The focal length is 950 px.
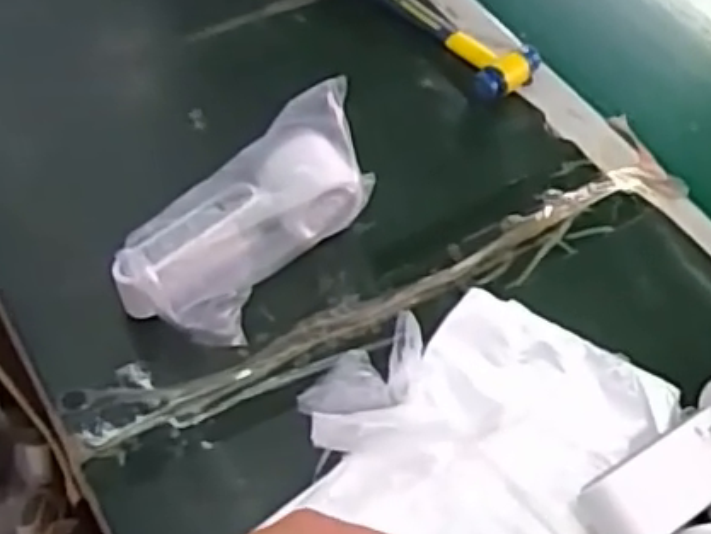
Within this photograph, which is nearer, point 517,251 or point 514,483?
point 514,483

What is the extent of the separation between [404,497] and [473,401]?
0.07 m

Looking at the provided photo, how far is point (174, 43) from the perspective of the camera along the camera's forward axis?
2.602 feet

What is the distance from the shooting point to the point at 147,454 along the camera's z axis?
1.750 feet

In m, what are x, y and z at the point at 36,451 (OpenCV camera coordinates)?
(-0.320, 0.185, 0.969)

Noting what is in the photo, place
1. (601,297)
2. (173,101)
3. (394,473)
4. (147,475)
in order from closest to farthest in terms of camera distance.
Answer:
(394,473) < (147,475) < (601,297) < (173,101)

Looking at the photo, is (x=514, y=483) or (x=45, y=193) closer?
(x=514, y=483)

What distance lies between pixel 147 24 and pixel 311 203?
0.958ft

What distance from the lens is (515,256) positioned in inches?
24.62

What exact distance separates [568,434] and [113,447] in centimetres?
25.0

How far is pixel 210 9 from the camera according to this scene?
2.655 ft

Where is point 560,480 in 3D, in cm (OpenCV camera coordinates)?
(10.5, 10.9, 48.2)

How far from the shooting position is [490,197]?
66.4cm

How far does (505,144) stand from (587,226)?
9.7 centimetres

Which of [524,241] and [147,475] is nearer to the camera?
[147,475]

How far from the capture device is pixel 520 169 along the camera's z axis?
0.68 metres

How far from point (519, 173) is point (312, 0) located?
0.25m

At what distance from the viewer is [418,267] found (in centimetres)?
62.8

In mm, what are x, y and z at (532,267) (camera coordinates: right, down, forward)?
(116, 0, 621)

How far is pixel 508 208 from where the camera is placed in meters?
0.66

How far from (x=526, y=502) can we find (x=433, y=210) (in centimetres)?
24.0

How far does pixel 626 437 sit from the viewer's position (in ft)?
1.63

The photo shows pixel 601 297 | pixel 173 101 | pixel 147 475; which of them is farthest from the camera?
pixel 173 101
